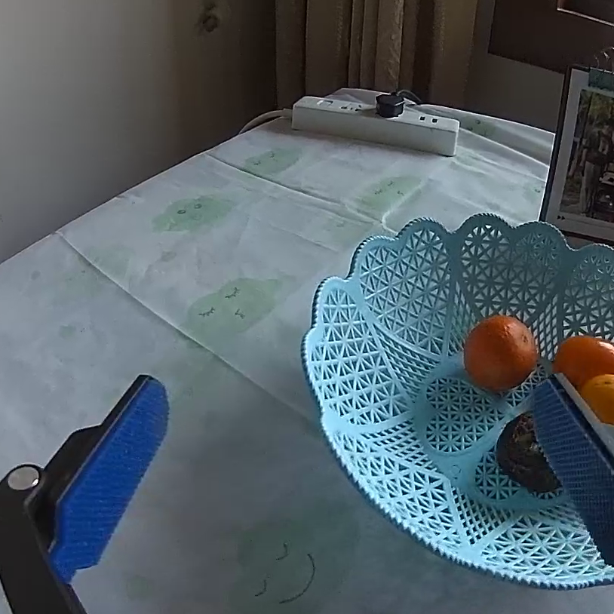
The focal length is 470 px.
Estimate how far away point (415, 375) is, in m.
0.238
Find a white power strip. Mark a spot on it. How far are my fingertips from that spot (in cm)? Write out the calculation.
Where the fingertips would meet: at (346, 372), depth ≈ 13.1 cm
White power strip: at (328, 116), depth ≈ 50.2 cm
Forward = object depth - fingertip depth = 50.2 - 13.1 = 37.1 cm
Right of the fingertips ≈ -2.0 cm
Down from the fingertips ≈ -18.5 cm
Distance = √(forward² + right² + down²) = √(37.1² + (-2.0)² + (-18.5)²) = 41.5 cm
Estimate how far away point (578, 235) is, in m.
0.371
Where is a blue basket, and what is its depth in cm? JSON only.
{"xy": [412, 433], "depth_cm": 21.0}
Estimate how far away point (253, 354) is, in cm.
24.7
